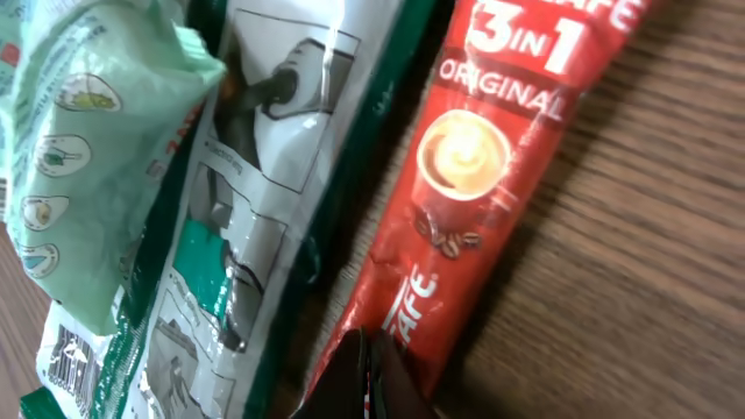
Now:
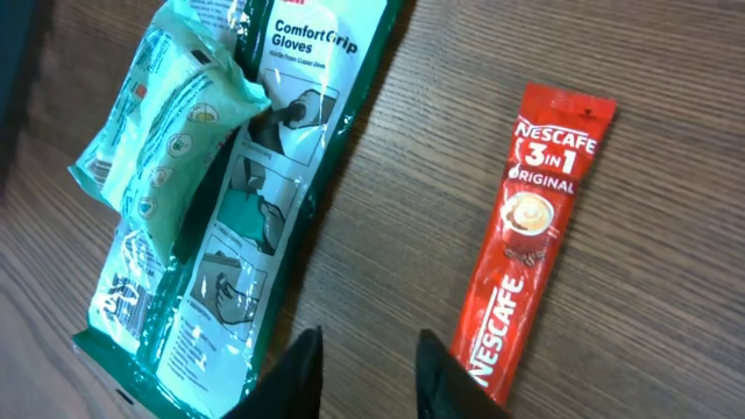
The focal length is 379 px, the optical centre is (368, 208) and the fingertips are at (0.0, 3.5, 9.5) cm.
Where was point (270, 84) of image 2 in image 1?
[243, 35]
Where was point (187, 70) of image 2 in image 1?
[59, 7]
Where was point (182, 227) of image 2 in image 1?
[134, 267]
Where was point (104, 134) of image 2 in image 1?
out of view
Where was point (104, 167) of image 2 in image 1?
[1, 185]
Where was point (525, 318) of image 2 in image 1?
out of view
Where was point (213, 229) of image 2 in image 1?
[169, 282]
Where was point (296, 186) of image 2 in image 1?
[281, 230]
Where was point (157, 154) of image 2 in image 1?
[26, 173]
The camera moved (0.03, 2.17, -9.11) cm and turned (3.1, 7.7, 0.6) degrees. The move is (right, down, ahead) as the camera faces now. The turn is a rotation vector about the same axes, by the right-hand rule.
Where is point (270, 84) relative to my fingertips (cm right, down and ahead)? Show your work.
Match in image 1: (243, 35)
Lens distortion: small
Without the rotation = (243, 35) rotated by (-3.1, -7.7, -0.6) degrees = (185, 52)
Parallax in x = 185 - 270 = -85 px
Pixels from centre = 185 - 368 = -183 px
Depth = (focal length × move right - pixels from centre × move ahead) / parallax = (379 × 0.03 - (-183) × (-9.11)) / (-85) = (11.37 - 1667.13) / (-85) = -1655.76 / (-85) = 19.5 cm
Right of the camera = (x - centre x) × depth / focal length = (270 - 368) × 19.5 / 379 = -5.0 cm
Down from the camera = (y - centre y) × depth / focal length = (84 - 208) × 19.5 / 379 = -6.4 cm
Offset = (right, down, depth) - fingertips = (-5.0, -6.4, 19.5) - (0.0, 3.5, 9.5) = (-5.0, -9.9, 10.0) cm
If I closed now, would that point be between the fingertips? no
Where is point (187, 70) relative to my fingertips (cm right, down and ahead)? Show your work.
Match in image 1: (59, 7)
Lens distortion: small
Without the rotation = (59, 7) rotated by (-3.1, -7.7, -0.6) degrees = (-28, 12)
Parallax in x = -28 - 187 = -215 px
Pixels from centre = -28 - 368 = -396 px
Depth = (focal length × move right - pixels from centre × move ahead) / parallax = (379 × 0.03 - (-396) × (-9.11)) / (-215) = (11.37 - 3607.56) / (-215) = -3596.19 / (-215) = 16.7 cm
Right of the camera = (x - centre x) × depth / focal length = (187 - 368) × 16.7 / 379 = -8.0 cm
Down from the camera = (y - centre y) × depth / focal length = (70 - 208) × 16.7 / 379 = -6.1 cm
Offset = (right, down, depth) - fingertips = (-8.0, -6.1, 16.7) - (0.0, 3.5, 9.5) = (-8.0, -9.6, 7.2) cm
If I closed now, would that point be between the fingertips? no
